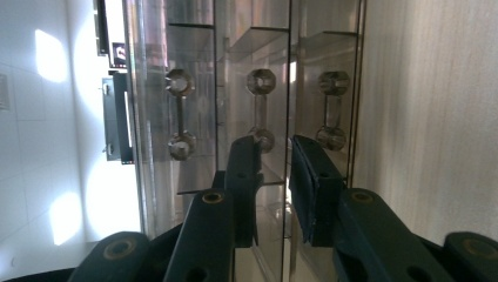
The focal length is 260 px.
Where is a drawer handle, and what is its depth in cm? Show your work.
Pixel: (260, 108)
Edge pixels: (261, 68), (261, 146)
Size in pixels = 146 - 68 = 78 px
True size ~ 3.0 cm
Depth = focal length * true size / size in pixels = 260 * 3.0 / 78 = 10.0 cm
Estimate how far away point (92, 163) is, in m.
3.387
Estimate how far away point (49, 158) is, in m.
2.906
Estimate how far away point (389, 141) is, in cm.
11.1
